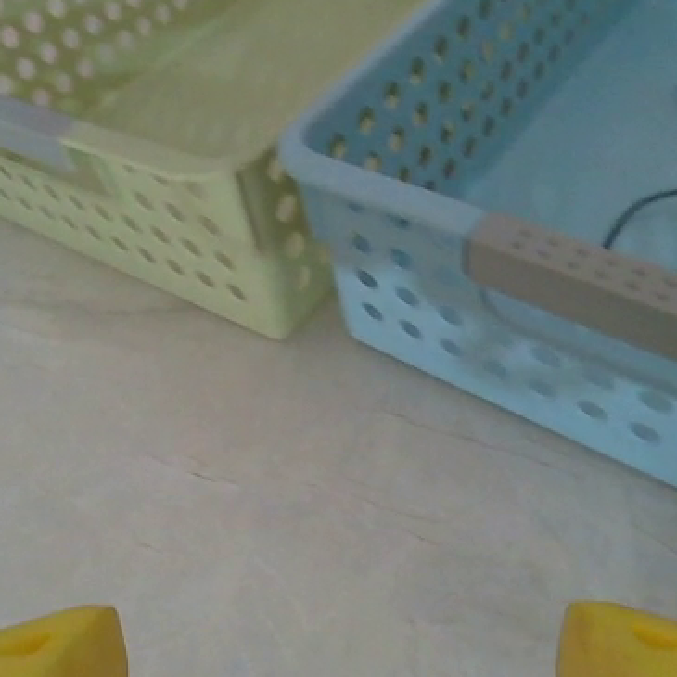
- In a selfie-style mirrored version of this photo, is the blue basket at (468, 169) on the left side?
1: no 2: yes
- 2
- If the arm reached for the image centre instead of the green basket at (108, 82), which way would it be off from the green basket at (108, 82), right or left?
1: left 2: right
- 2
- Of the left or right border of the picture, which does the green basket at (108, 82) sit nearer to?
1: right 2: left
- 2
